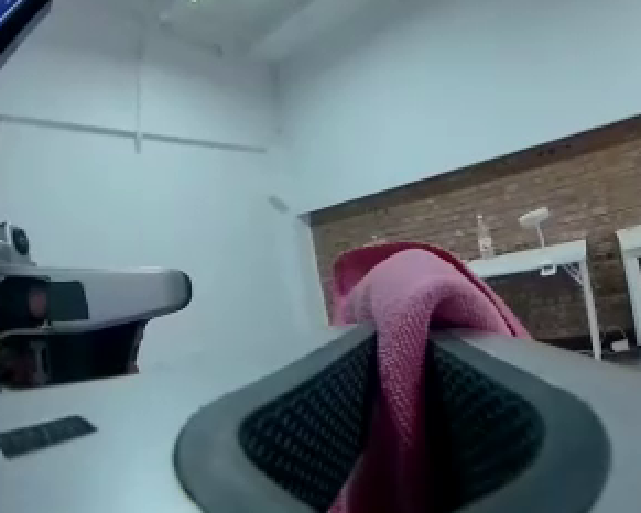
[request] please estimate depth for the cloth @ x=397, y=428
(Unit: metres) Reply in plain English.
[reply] The cloth @ x=397, y=428 appears at a camera distance of 0.104 m.
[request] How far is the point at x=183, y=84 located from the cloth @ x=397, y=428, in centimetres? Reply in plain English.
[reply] The Euclidean distance from the point at x=183, y=84 to the cloth @ x=397, y=428 measures 329.0 cm.
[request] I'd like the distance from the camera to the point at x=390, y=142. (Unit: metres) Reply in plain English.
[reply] The range from the camera to the point at x=390, y=142 is 2.499 m.
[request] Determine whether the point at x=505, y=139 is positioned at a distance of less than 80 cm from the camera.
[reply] No.
